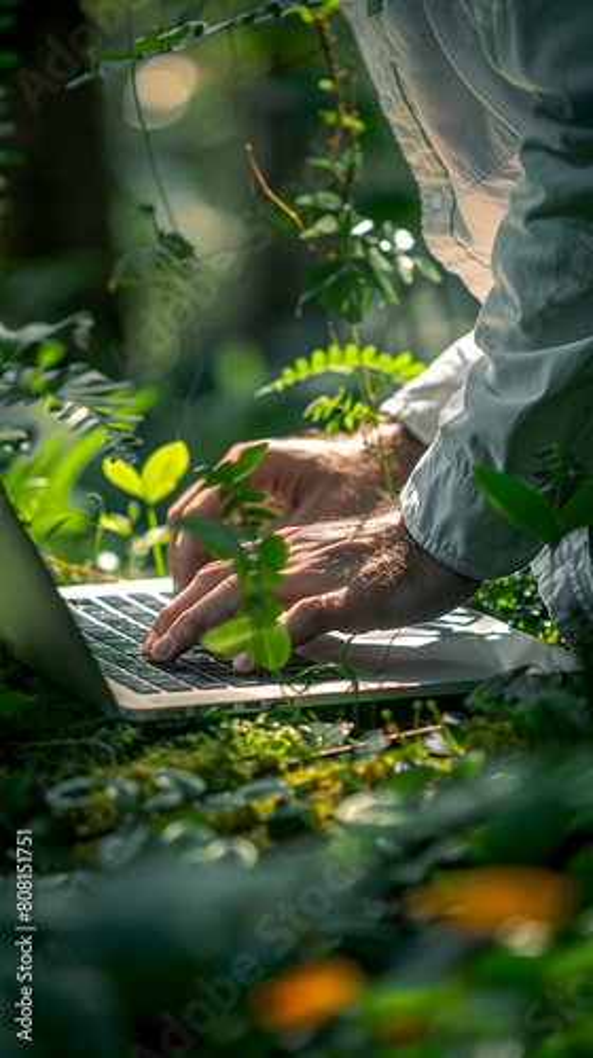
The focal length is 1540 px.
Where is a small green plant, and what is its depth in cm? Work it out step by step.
Position in the image: (246, 563)
Endpoints: (231, 462), (261, 667)
Span in the image = √((261 - 231)² + (667 - 462)²) = 207 px
Physical span ≈ 9.0 cm
Depth = focal length × physical span / span in the image = 1540 × 9.0 / 207 = 67.0 cm
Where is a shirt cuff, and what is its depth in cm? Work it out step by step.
Position in the image: (452, 523)
Endpoints: (411, 475), (515, 572)
Span in the image = √((515 - 411)² + (572 - 475)²) = 142 px
Physical span ≈ 7.4 cm
Depth = focal length × physical span / span in the image = 1540 × 7.4 / 142 = 80.3 cm
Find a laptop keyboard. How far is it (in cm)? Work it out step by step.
Position in the image: (136, 669)
Endpoints: (68, 606), (342, 678)
Span in the image = √((342 - 68)² + (678 - 606)²) = 283 px
Physical span ≈ 15.8 cm
Depth = focal length × physical span / span in the image = 1540 × 15.8 / 283 = 86.0 cm
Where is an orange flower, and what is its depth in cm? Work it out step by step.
Position in the image: (496, 898)
Endpoints: (403, 900), (579, 896)
Span in the image = √((579 - 403)² + (900 - 896)²) = 176 px
Physical span ≈ 5.4 cm
Depth = focal length × physical span / span in the image = 1540 × 5.4 / 176 = 47.2 cm
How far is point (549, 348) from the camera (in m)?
0.772
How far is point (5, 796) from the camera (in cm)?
57.3
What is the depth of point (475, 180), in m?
1.032
